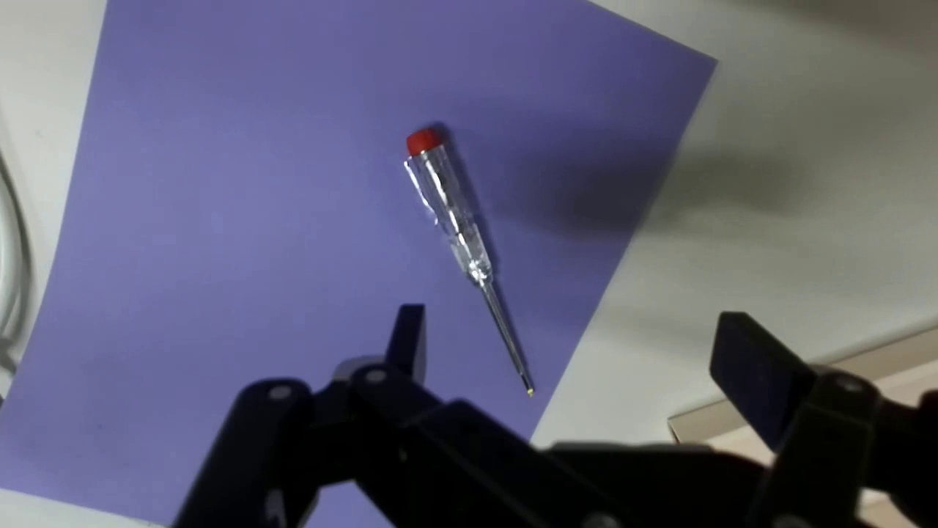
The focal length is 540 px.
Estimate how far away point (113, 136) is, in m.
0.250
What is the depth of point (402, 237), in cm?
26.1
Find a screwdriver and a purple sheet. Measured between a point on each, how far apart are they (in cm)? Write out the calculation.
Screwdriver: at (431, 171), depth ≈ 24.0 cm
Purple sheet: at (252, 244), depth ≈ 26.3 cm
Difference across the image ≈ 9.5 cm
Depth difference = 26.3 - 24.0 = 2.3 cm
Total distance = √(difference across the image² + depth difference²) = √(9.5² + 2.3²) = 9.8 cm
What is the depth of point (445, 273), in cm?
26.5
